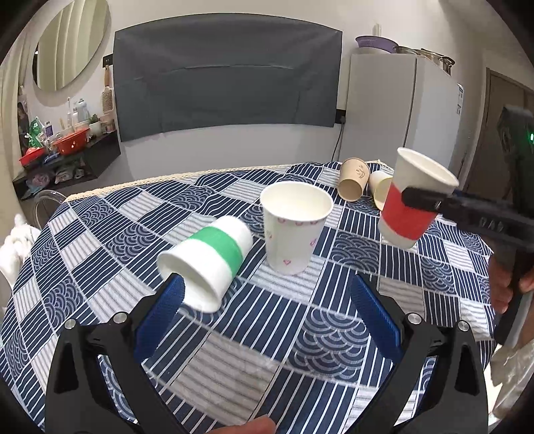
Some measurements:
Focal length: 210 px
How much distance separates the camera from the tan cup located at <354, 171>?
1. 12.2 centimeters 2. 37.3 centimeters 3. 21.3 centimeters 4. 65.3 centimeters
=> 2. 37.3 centimeters
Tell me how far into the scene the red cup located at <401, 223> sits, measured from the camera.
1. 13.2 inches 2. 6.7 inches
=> 2. 6.7 inches
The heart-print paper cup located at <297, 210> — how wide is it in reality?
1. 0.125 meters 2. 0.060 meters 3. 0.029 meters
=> 2. 0.060 meters
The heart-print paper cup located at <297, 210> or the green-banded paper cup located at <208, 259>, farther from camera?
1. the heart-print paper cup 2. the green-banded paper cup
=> 1. the heart-print paper cup
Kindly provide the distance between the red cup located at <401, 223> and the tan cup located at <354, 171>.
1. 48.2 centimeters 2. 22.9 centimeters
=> 2. 22.9 centimeters
